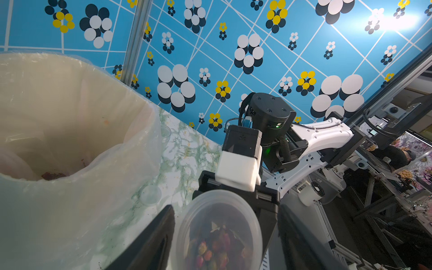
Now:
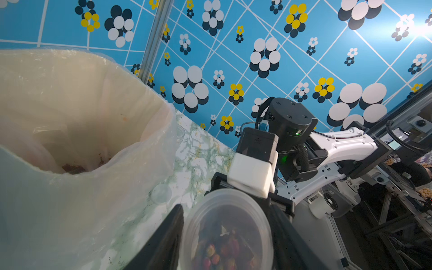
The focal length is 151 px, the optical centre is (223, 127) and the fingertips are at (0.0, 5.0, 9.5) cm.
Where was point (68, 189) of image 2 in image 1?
[46, 196]
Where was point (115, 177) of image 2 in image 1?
[95, 180]
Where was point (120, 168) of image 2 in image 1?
[101, 170]
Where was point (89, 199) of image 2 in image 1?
[69, 204]
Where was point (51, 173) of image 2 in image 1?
[25, 181]
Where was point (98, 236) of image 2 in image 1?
[81, 240]
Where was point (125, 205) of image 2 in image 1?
[109, 207]
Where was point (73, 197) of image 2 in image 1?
[51, 203]
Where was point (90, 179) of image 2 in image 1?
[69, 184]
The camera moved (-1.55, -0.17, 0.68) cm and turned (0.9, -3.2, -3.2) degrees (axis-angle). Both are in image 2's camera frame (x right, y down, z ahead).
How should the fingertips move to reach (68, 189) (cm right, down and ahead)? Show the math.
Match in image 1: (46, 196)
Lens distortion: small
Corrected for the turn = (46, 196) rotated by (-0.9, 3.2, 3.2) degrees = (60, 185)
Disparity in x = 60 - 68 = -8 px, too small to triangulate
Depth by eye: about 14.4 cm
Right of the camera: about -14.7 cm
Down from the camera: about 5.6 cm
From the fingertips = (right, down, depth) - fingertips = (-14.7, 5.6, 14.4) - (0.0, 5.0, 9.5) = (-14.7, 0.6, 4.9) cm
Between the fingers? no
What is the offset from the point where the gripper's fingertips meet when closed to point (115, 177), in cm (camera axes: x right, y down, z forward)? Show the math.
Match in image 1: (95, 180)
Lens distortion: small
Corrected for the turn = (95, 180) rotated by (-0.9, 3.2, 3.2) degrees = (106, 174)
Disparity in x = 106 - 115 = -9 px, too small to triangulate
Depth by eye: about 17.4 cm
Right of the camera: about -12.5 cm
Down from the camera: about 5.4 cm
From the fingertips = (right, down, depth) - fingertips = (-12.5, 5.4, 17.4) - (0.0, 5.0, 9.5) = (-12.5, 0.4, 7.9) cm
Between the fingers? no
